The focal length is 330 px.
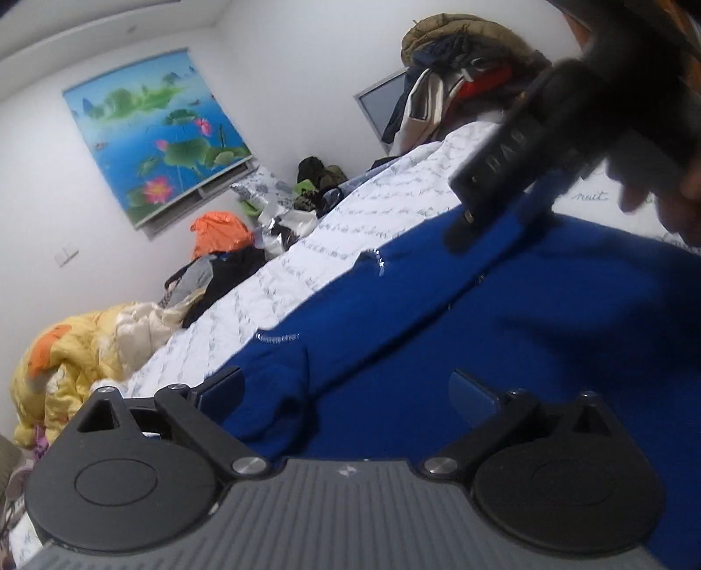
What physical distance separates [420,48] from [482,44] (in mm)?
412

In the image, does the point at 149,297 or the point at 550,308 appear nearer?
the point at 550,308

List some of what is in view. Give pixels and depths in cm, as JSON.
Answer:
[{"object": "orange bag", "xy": [219, 233], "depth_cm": 152.4}, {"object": "folded sleeve", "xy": [281, 395], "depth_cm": 24.4}]

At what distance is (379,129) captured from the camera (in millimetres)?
2372

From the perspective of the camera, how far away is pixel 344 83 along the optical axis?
2.227 meters

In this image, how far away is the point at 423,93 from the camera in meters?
1.504

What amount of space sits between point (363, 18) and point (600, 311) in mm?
2543

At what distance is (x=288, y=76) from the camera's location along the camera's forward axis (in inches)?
94.59

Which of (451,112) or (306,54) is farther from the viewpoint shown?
(306,54)

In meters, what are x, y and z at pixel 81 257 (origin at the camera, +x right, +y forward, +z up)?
(-1.738, 1.607, 0.242)

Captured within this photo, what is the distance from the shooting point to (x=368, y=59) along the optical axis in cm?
197.2

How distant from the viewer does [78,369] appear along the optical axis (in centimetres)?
64.5

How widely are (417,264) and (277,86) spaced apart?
297.5 centimetres

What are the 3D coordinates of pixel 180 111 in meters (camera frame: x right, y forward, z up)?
(-1.365, 2.125, 1.501)

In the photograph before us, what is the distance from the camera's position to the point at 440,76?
4.790 feet

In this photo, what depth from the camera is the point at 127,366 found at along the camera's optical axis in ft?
2.256

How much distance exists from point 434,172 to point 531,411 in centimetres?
64.8

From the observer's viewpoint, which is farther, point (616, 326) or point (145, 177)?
point (145, 177)
